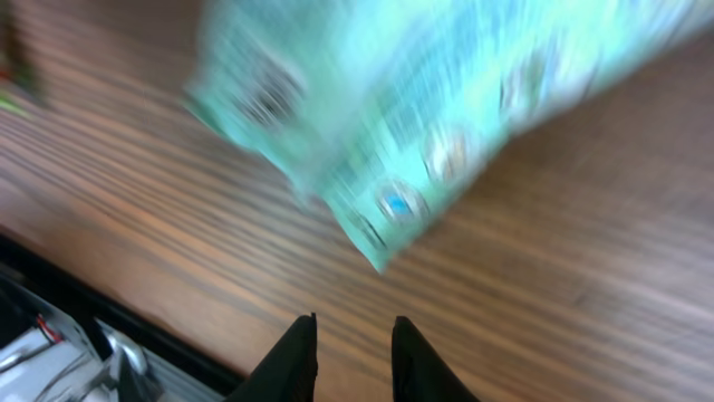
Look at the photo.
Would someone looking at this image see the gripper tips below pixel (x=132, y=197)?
Yep.

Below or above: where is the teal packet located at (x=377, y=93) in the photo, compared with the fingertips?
The teal packet located at (x=377, y=93) appears above the fingertips in the photo.

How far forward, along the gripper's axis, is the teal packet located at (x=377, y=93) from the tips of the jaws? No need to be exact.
Around 0.03 m to go.

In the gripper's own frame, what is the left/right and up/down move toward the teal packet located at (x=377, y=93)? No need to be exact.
The gripper should go 0.01 m right and 0.06 m up.

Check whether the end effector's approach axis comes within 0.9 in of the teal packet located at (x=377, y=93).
nope

